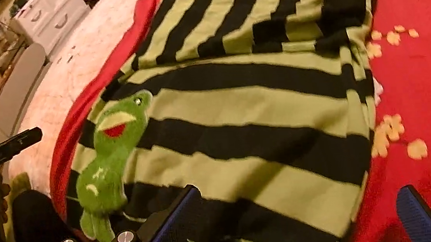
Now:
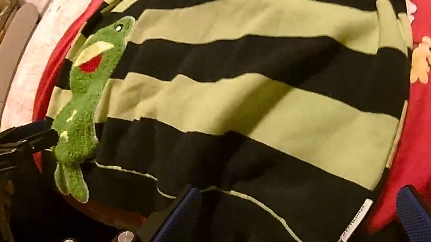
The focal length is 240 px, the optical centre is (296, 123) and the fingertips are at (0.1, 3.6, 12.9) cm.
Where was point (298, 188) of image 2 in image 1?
[289, 236]
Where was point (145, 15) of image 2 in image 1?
[162, 94]
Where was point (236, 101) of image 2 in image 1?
[244, 177]
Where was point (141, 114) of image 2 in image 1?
[169, 182]
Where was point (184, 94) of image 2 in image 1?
[202, 169]
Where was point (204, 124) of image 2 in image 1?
[221, 193]
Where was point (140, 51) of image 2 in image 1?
[161, 127]
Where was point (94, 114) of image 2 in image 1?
[123, 176]
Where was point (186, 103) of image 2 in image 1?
[205, 176]
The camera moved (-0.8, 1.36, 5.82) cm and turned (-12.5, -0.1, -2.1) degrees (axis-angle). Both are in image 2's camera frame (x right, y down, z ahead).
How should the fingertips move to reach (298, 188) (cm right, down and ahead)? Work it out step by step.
In image 1: (289, 236)
Lens distortion: too large to triangulate
Estimated depth ≈ 13.3 cm
Right of the camera = (x - centre x) · depth / focal length = (298 - 296) · 13.3 / 240 = 0.1 cm
Down from the camera = (y - centre y) · depth / focal length = (188 - 123) · 13.3 / 240 = 3.6 cm
Offset = (right, down, depth) - fingertips = (0.1, 3.6, 13.3) - (0.1, 3.6, 12.9) = (0.0, 0.0, 0.4) cm
Between the fingers? yes
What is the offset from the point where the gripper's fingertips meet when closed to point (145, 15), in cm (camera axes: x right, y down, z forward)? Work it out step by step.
In image 1: (162, 94)
Lens distortion: too large to triangulate
Estimated depth ≈ 19.8 cm
Right of the camera ≈ -16.0 cm
Down from the camera ≈ -11.4 cm
Offset = (right, down, depth) - fingertips = (-16.0, -11.4, 19.8) - (0.1, 3.6, 12.9) = (-16.1, -15.0, 6.9) cm
Between the fingers? no
